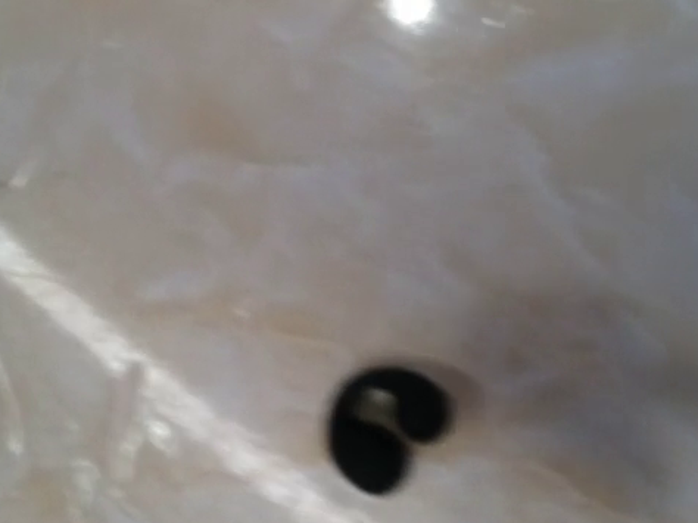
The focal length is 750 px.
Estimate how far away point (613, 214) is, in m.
0.145
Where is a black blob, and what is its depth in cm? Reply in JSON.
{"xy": [367, 451], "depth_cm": 15.7}
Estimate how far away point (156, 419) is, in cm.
16.7
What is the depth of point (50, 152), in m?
0.172
